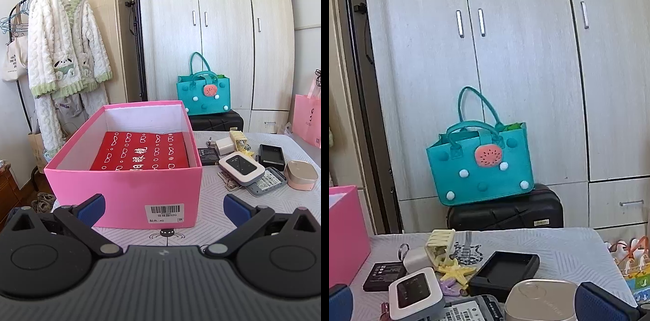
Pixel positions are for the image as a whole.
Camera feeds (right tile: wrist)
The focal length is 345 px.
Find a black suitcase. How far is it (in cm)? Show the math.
Pixel: (506, 212)
Edge pixels: (448, 210), (561, 205)
Span in pixels = √((561 - 448)² + (210 - 205)²) = 113 px
Real span ≈ 35.6 cm
Distance from the camera = focal length · real span / span in pixels = 345 · 35.6 / 113 = 108.7 cm
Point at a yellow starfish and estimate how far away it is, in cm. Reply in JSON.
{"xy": [455, 272], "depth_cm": 43.1}
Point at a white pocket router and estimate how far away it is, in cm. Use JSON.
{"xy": [415, 295], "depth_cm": 35.5}
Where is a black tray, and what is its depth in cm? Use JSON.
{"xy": [506, 267], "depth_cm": 42.5}
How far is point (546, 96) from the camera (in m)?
1.131
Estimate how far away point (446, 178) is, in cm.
105.3
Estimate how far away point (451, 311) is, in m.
0.355
